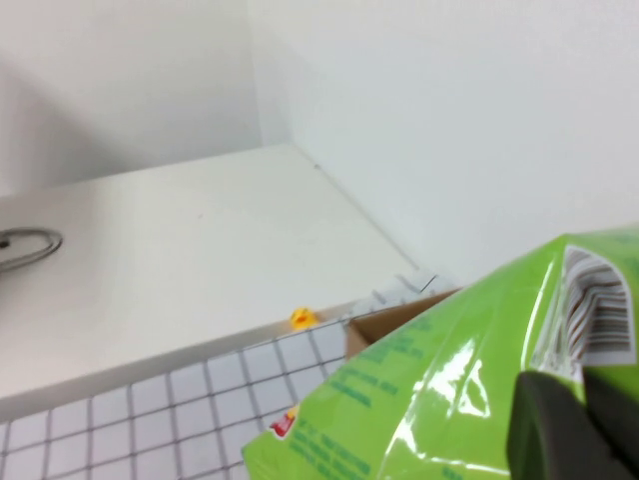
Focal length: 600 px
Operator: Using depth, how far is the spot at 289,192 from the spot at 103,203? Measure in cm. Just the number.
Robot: 31.7
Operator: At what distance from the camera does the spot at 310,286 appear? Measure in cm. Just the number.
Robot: 77.3
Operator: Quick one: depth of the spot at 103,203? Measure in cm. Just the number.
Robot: 103.5
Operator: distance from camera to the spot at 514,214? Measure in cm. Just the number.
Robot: 57.4
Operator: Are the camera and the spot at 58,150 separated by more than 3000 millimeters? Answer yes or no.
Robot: no
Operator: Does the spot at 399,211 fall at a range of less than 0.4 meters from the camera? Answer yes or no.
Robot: no
